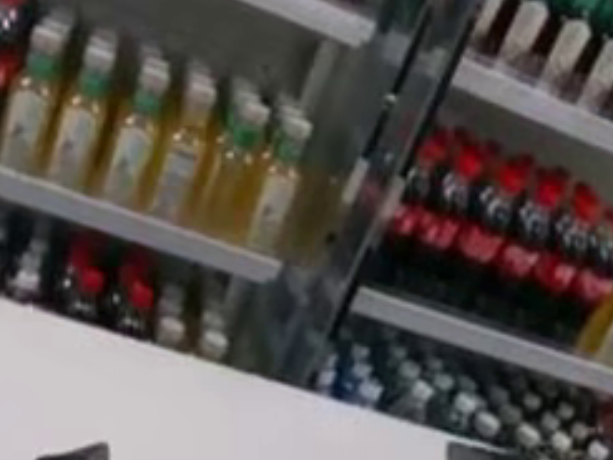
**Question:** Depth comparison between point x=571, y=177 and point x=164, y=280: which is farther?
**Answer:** point x=571, y=177

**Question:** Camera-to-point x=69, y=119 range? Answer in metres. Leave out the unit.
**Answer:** 1.09

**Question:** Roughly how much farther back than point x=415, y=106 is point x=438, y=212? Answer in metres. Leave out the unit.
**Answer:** 0.19

